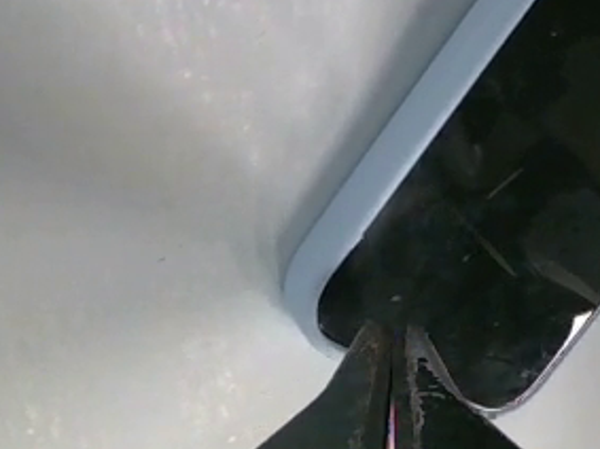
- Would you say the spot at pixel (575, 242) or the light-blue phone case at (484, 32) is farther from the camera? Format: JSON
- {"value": "spot at pixel (575, 242)"}
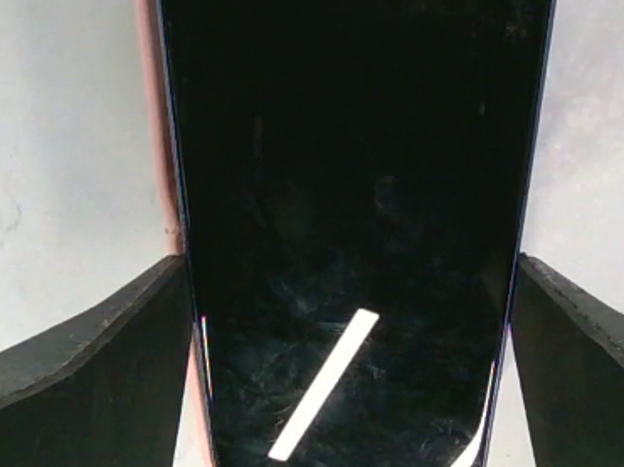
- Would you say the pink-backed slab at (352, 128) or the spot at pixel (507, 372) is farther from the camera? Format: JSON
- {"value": "spot at pixel (507, 372)"}
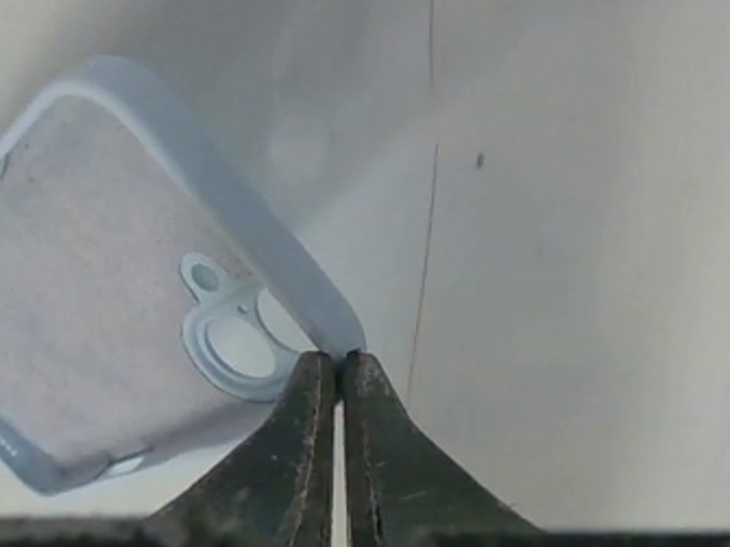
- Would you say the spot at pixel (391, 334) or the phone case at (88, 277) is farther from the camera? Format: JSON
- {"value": "spot at pixel (391, 334)"}
